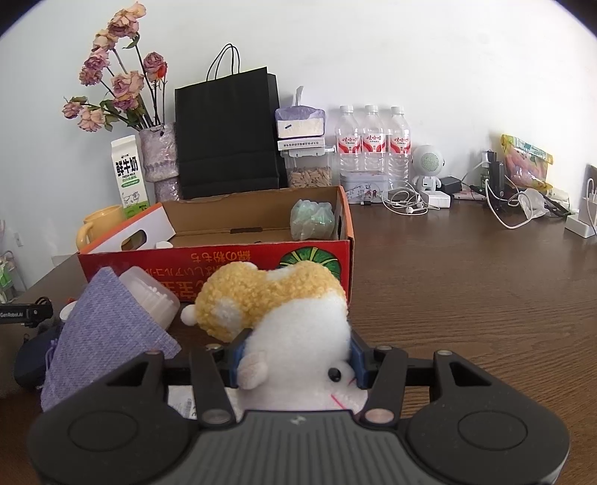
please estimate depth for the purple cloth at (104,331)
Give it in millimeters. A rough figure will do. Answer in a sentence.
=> The camera sees the purple cloth at (104,331) at a depth of 160 mm.
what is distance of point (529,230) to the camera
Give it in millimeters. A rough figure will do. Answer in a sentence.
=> The distance from the camera to point (529,230) comes out to 410 mm.
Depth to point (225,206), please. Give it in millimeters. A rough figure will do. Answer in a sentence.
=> From the look of it, point (225,206) is 453 mm from the camera.
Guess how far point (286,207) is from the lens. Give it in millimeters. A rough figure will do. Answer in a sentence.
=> Point (286,207) lies at roughly 444 mm from the camera.
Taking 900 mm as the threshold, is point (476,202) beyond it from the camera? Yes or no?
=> No.
